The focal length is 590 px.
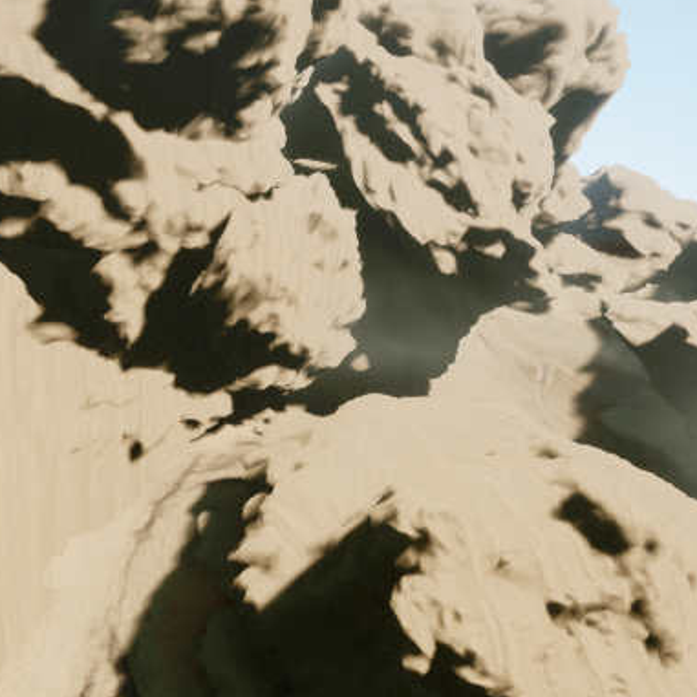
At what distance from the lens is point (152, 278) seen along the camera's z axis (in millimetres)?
37889

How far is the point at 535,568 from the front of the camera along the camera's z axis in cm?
2110

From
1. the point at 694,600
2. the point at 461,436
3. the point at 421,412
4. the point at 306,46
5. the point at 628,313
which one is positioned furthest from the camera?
the point at 628,313

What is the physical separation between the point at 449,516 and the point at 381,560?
108 inches

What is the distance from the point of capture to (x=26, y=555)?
95.5ft

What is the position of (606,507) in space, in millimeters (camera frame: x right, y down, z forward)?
(9952, 6016, 22353)

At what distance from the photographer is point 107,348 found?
3795 cm

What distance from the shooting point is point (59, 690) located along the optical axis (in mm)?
26070

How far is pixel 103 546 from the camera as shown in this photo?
3260 centimetres

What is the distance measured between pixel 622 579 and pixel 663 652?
300cm

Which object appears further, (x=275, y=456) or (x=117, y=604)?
(x=275, y=456)

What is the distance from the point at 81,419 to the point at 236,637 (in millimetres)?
15633

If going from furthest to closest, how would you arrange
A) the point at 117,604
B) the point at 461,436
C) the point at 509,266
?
the point at 509,266 → the point at 461,436 → the point at 117,604

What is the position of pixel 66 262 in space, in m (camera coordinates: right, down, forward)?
(-18.76, -6.00, 40.74)

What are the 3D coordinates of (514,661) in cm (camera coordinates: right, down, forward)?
(545, 996, 1951)

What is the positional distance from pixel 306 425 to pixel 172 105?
75.2ft

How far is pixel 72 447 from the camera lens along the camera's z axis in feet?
109

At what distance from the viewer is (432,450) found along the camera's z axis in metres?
33.1

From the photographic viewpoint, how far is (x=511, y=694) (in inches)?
761

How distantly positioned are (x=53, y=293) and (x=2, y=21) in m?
17.4

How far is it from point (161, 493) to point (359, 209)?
3024 cm

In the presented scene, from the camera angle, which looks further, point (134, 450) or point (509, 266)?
point (509, 266)

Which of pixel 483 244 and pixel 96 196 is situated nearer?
pixel 96 196
